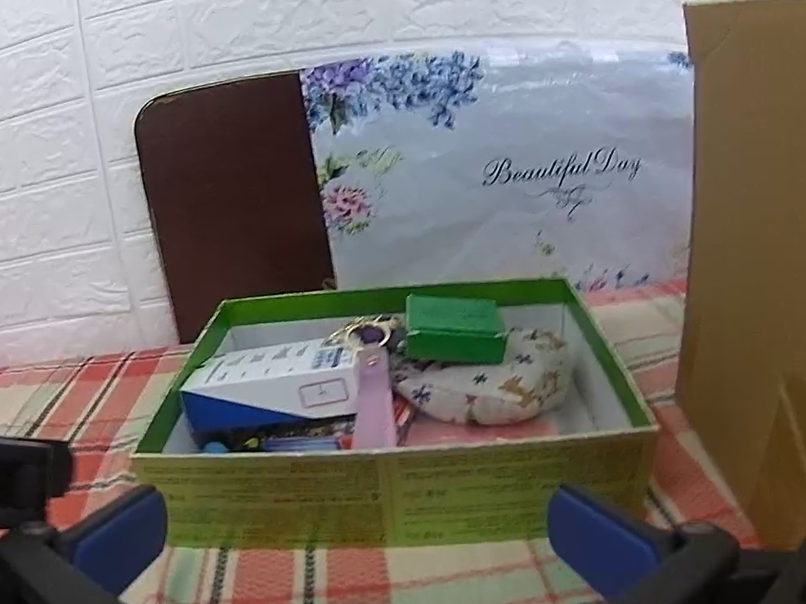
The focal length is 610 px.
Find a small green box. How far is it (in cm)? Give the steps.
Pixel: (454, 328)
Edge pixels: (404, 326), (507, 334)
Apparent span = √((507 − 404)² + (334 − 326)²) = 103 px
Physical span ≈ 6.0 cm
Depth = focal length × physical span / apparent span = 610 × 6.0 / 103 = 35.5 cm
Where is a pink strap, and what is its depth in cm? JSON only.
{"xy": [374, 400], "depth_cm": 35.5}
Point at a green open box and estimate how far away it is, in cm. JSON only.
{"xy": [391, 489], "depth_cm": 29.8}
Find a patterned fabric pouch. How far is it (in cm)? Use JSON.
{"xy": [489, 387], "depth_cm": 33.7}
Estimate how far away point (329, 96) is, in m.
0.518
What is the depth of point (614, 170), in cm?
55.8
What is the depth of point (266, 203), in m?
0.557
